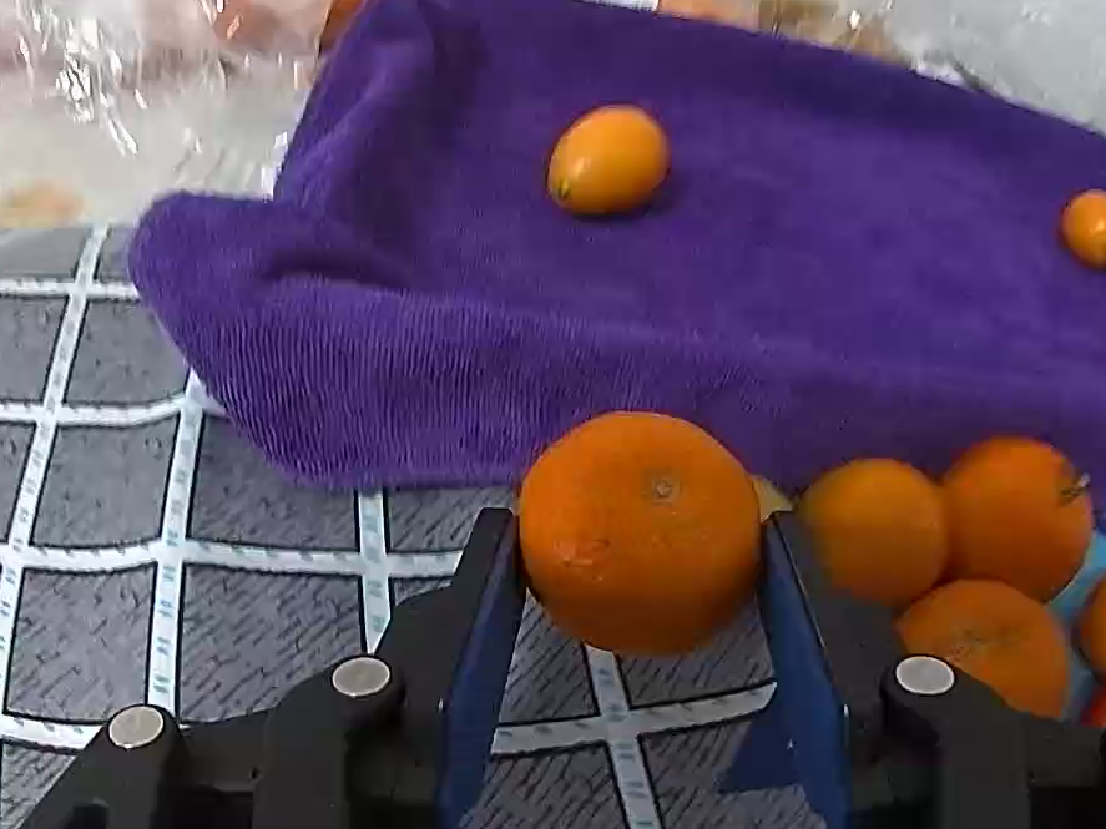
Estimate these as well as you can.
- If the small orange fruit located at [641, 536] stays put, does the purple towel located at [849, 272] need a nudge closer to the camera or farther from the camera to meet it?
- closer
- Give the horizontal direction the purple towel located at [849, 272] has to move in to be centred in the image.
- left
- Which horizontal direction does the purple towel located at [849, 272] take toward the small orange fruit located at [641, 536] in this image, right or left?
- left
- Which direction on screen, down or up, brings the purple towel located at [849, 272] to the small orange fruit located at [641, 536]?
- down
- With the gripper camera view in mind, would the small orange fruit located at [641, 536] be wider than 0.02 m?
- yes
